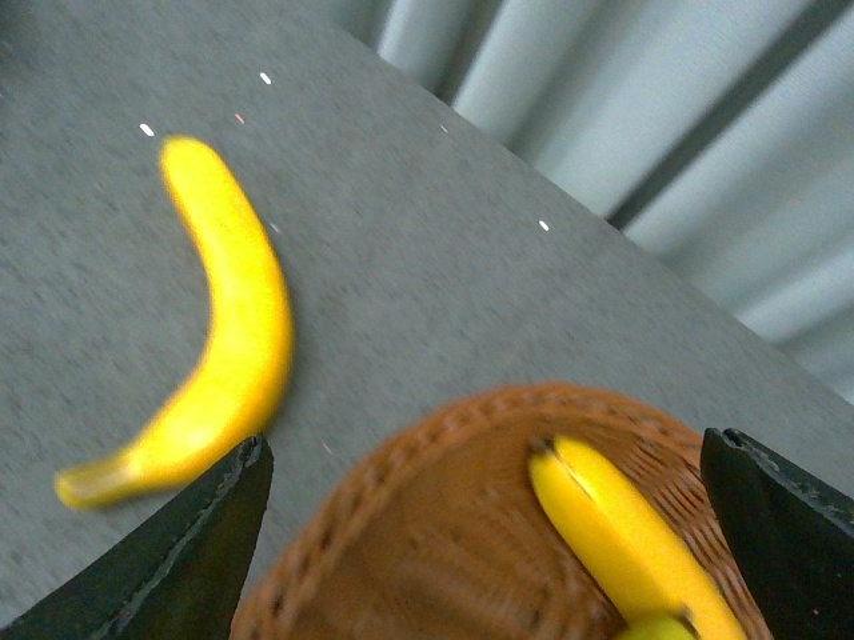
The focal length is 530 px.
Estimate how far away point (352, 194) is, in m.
0.343
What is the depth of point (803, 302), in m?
0.397
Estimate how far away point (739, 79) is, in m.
0.322
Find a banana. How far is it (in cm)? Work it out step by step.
Position in the image: (633, 554)
Opposite edges: (591, 575), (663, 520)
Apparent size = √((663 − 591)² + (575 − 520)²) = 91 px
Actual size ≈ 4.1 cm
Depth = focal length × actual size ÷ apparent size = 530 × 4.1 ÷ 91 = 23.9 cm
